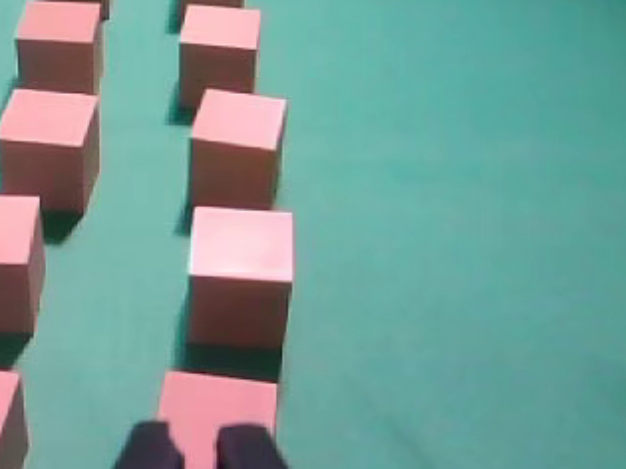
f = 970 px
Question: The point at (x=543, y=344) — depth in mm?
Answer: 297

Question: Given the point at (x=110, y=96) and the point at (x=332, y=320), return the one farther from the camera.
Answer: point at (x=110, y=96)

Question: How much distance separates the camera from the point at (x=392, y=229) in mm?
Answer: 330

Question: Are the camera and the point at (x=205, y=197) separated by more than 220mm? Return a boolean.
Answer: True

